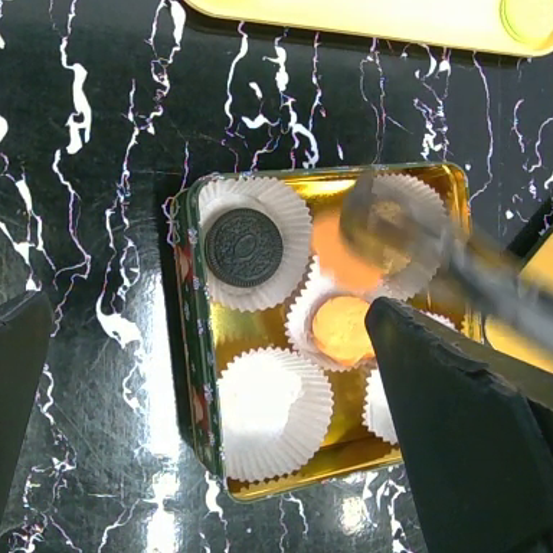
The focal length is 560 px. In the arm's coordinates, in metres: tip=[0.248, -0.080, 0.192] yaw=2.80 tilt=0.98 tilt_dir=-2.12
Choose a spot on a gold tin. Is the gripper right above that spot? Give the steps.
Gold tin: pixel (223, 327)
Spot straight below the gripper: (121, 295)
Offset right in the picture ≈ 0.057 m
Offset up in the picture ≈ -0.018 m
Picture right, in the arm's axes = (cos(yaw), sin(yaw)) = (cos(2.80), sin(2.80)) = (-0.942, 0.335)
Picture up, in the arm's axes = (-sin(yaw), cos(yaw)) = (-0.335, -0.942)
Move = offset right * picture right + offset up * picture up = 0.057 * (-0.942, 0.335) + (-0.018) * (-0.335, -0.942) = (-0.048, 0.036) m
Goal = tip + move = (0.248, -0.080) + (-0.048, 0.036) = (0.200, -0.044) m
Length of the move = sqrt((-0.048)^2 + 0.036^2) = 0.060 m
Lined up (within 0.02 m)? 0.060 >= 0.02, so no
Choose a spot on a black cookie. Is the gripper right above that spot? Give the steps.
Black cookie: pixel (242, 246)
Spot straight below the gripper: (121, 295)
Offset right in the picture ≈ 0.066 m
Offset up in the picture ≈ 0.029 m
Picture right, in the arm's axes = (cos(yaw), sin(yaw)) = (cos(2.80), sin(2.80)) = (-0.942, 0.335)
Picture up, in the arm's axes = (-sin(yaw), cos(yaw)) = (-0.335, -0.942)
Move = offset right * picture right + offset up * picture up = 0.066 * (-0.942, 0.335) + 0.029 * (-0.335, -0.942) = (-0.072, -0.005) m
Goal = tip + move = (0.248, -0.080) + (-0.072, -0.005) = (0.176, -0.085) m
Length of the move = sqrt((-0.072)^2 + (-0.005)^2) = 0.072 m
Lined up (within 0.02 m)? 0.072 >= 0.02, so no
